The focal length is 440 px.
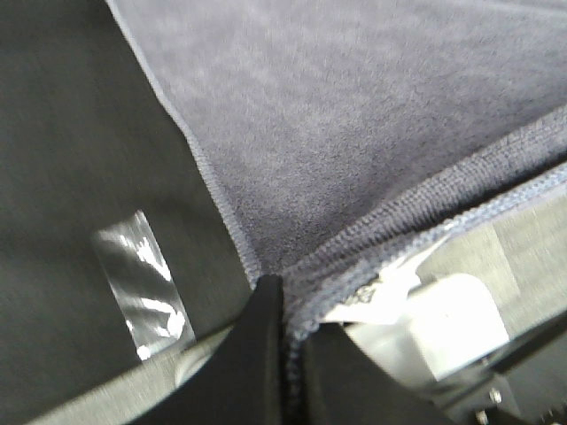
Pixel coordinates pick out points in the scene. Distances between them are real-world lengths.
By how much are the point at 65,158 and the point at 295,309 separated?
1.039ft

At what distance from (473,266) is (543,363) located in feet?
0.42

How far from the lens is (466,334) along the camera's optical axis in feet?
1.46

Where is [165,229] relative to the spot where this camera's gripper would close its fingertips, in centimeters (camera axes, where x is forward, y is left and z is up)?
(24.6, 9.8, 0.1)

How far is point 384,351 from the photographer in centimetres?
42.2

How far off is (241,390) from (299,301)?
1.32 inches

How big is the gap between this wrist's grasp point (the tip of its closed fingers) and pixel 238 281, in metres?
0.26

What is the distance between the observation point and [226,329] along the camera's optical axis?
0.38 m

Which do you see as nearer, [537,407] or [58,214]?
[58,214]

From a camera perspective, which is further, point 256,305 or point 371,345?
point 371,345

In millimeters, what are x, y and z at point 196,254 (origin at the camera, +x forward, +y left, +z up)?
(371, 73, -52)

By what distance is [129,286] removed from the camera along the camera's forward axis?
13.94 inches

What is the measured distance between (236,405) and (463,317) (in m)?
0.44

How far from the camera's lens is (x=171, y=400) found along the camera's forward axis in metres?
0.06

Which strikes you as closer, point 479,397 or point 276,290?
point 276,290

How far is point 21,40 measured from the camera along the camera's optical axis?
357 mm

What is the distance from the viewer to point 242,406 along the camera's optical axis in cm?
6.2

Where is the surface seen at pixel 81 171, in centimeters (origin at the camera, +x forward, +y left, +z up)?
(35.5, 16.1, 1.8)

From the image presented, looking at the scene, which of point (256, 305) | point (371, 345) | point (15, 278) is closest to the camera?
point (256, 305)

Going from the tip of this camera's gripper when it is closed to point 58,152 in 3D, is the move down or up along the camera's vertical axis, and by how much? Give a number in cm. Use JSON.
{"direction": "up", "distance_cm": 6.4}

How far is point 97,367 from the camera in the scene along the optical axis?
0.34 meters

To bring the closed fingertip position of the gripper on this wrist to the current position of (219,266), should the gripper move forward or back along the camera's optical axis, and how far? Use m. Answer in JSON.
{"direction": "forward", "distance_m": 0.255}

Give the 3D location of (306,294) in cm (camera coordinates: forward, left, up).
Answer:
(10.1, -0.6, -2.3)

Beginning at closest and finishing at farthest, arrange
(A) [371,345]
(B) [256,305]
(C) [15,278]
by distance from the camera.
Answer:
(B) [256,305] → (C) [15,278] → (A) [371,345]

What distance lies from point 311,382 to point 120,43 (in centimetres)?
37.4

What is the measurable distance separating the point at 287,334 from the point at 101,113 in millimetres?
328

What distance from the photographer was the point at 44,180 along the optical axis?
1.139 feet
